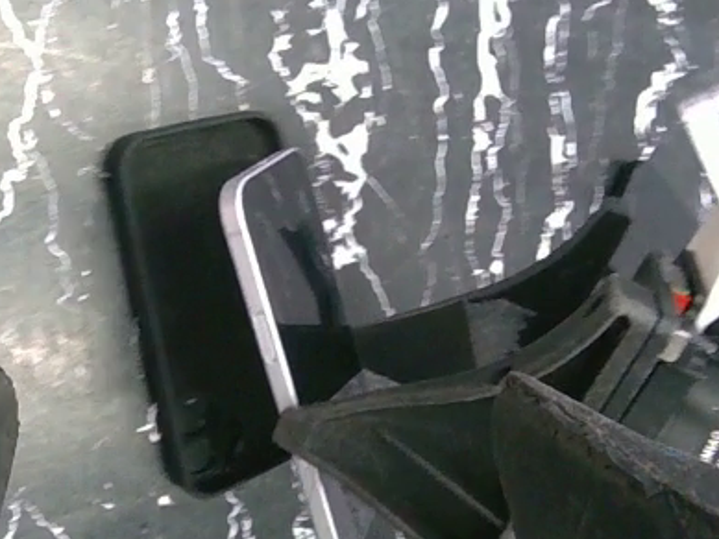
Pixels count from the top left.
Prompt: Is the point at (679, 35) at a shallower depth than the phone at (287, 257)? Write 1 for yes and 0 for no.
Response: 0

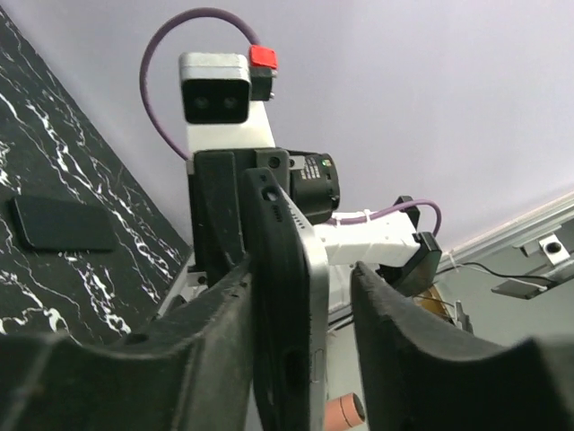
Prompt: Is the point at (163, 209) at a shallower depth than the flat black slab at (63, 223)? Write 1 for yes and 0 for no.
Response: 0

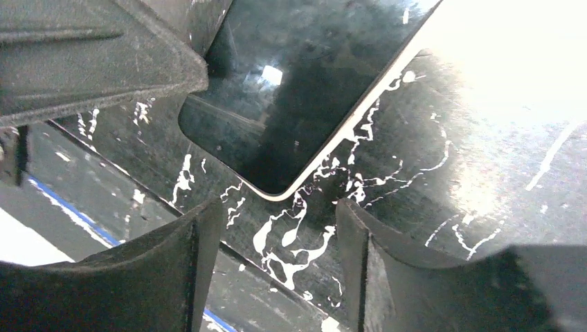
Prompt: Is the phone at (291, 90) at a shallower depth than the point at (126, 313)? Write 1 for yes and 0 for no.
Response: 0

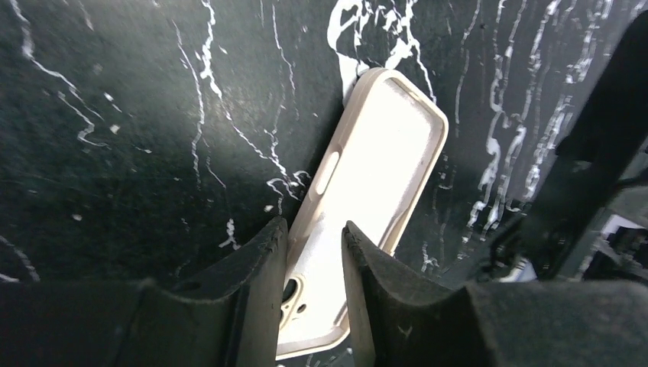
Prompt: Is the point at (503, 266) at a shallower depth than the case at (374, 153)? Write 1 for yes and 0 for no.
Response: 0

